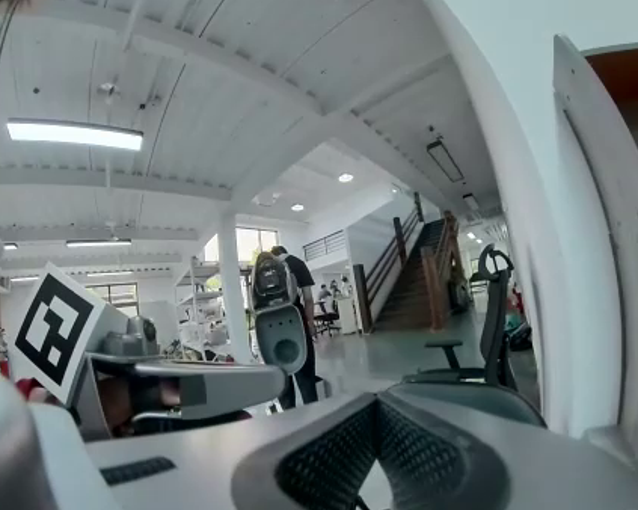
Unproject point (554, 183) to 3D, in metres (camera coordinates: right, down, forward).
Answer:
(0.347, -0.126, 0.228)

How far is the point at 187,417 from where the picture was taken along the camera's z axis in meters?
0.12

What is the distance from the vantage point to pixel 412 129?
2.41 metres

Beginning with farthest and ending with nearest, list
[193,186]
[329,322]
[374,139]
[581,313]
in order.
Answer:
[329,322] > [193,186] > [374,139] > [581,313]

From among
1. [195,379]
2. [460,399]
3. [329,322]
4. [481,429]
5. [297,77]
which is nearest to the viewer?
[481,429]

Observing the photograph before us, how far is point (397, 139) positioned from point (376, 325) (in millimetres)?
2964

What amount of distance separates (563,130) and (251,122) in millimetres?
2567

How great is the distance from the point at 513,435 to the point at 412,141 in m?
3.20

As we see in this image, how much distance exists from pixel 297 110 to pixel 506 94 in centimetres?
199.0

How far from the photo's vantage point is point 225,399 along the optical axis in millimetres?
117

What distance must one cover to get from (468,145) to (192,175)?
369.1 cm

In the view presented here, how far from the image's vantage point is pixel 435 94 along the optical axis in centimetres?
185.8

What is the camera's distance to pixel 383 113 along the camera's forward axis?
2.20 m

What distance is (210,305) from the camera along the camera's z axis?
11.962 ft

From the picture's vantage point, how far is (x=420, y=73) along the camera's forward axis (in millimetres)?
1648

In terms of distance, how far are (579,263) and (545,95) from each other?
11.56 inches

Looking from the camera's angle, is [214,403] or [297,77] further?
[297,77]

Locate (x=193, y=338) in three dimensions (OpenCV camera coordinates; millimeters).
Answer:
(-2189, 1354, 3683)

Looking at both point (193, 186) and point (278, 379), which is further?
point (193, 186)

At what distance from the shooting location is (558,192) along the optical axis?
0.22 metres

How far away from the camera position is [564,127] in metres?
0.21

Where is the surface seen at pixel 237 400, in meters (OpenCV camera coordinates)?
(-0.051, 0.082, 0.118)

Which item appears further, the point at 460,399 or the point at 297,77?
the point at 297,77
